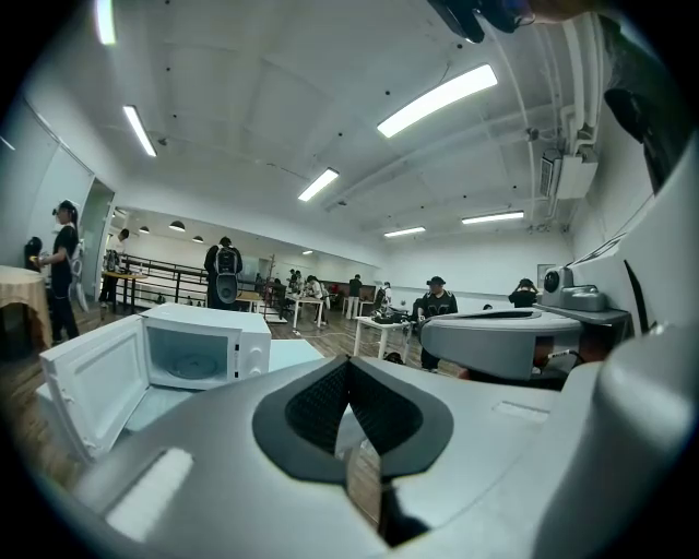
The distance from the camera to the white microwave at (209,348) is 0.55 metres.
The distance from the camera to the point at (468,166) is 2.24 metres.
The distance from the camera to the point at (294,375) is 0.07 metres.
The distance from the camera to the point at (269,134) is 2.24 metres.
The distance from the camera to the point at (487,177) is 2.28 metres.
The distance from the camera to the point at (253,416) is 0.04 metres.
